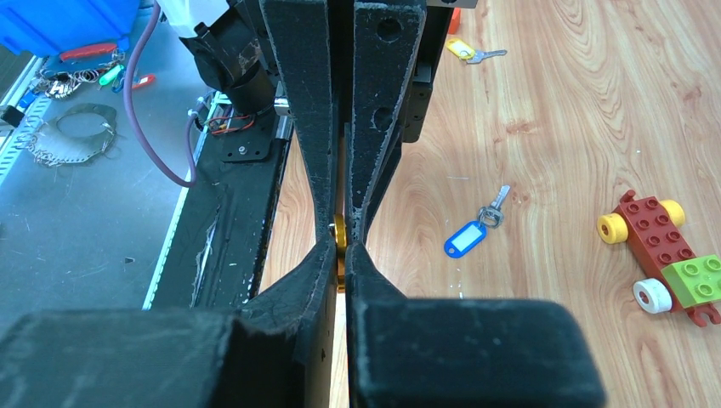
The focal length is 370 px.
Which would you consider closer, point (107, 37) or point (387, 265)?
point (387, 265)

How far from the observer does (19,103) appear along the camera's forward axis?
66.1 cm

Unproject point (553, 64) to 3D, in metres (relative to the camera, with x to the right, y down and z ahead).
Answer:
(0.247, -0.173, 0.453)

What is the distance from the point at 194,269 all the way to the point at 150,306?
61 mm

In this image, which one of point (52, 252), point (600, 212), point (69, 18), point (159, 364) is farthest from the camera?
point (69, 18)

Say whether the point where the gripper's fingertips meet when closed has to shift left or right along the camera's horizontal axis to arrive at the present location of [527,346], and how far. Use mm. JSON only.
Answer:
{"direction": "right", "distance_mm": 21}

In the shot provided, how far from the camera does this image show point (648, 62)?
426 millimetres

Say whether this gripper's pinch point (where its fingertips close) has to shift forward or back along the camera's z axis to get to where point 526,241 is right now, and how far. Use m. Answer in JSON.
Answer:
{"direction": "forward", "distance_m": 0.210}

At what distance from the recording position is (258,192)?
17.95 inches

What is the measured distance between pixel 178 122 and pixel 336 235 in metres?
0.493

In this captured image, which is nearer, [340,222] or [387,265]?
[340,222]

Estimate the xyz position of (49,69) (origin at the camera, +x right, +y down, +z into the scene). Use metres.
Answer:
(-0.578, -0.250, 0.679)

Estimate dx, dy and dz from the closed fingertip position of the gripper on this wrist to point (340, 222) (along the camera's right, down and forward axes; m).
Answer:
(-0.001, -0.010, 0.000)

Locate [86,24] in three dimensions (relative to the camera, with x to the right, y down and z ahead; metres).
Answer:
(-0.485, -0.319, 0.647)

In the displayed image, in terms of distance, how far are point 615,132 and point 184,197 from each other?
51.8 cm

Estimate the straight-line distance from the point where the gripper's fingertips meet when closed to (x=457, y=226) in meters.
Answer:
0.258

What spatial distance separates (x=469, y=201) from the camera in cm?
39.2

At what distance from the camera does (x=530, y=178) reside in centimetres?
38.9

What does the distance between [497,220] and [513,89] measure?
18.2cm

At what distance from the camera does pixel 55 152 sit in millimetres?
573

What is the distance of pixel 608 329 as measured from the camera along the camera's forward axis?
1.017ft

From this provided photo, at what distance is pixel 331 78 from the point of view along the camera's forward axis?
12.5 cm

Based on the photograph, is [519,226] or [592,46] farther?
[592,46]

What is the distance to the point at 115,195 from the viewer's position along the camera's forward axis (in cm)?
50.3

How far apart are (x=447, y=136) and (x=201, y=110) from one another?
0.363 metres

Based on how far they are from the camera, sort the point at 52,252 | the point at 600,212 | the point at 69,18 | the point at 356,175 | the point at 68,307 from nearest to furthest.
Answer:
the point at 356,175
the point at 600,212
the point at 68,307
the point at 52,252
the point at 69,18

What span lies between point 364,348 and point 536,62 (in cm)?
52.2
